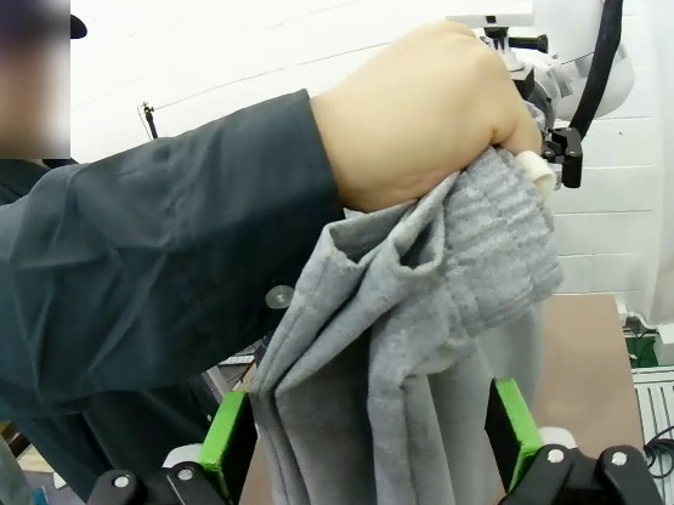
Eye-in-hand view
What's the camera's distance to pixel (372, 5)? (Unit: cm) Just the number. 148.8
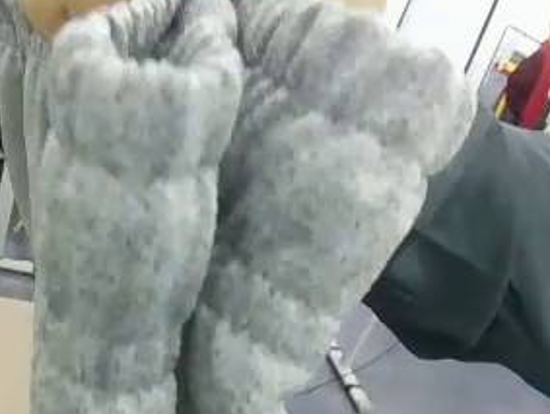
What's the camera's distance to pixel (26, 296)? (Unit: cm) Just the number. 229.8
